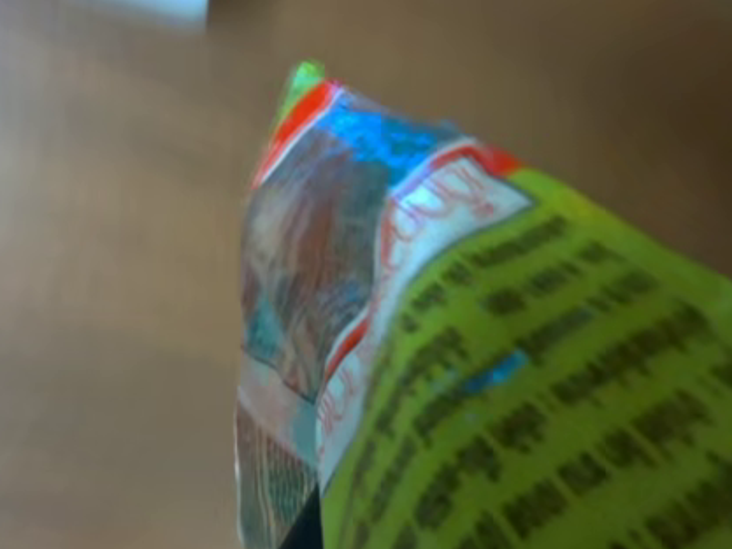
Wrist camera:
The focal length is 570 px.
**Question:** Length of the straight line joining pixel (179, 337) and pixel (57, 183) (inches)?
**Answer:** 4.6 inches

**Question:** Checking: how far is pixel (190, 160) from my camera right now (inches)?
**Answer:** 14.3 inches

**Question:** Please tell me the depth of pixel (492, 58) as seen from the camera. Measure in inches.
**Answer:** 16.6 inches

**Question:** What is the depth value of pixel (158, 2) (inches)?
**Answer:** 13.0 inches

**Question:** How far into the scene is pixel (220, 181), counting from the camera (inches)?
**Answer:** 14.5 inches

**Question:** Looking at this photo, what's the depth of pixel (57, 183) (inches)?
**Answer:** 13.4 inches

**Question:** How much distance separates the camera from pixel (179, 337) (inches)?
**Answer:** 14.3 inches

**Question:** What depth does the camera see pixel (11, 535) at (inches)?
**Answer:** 13.3 inches

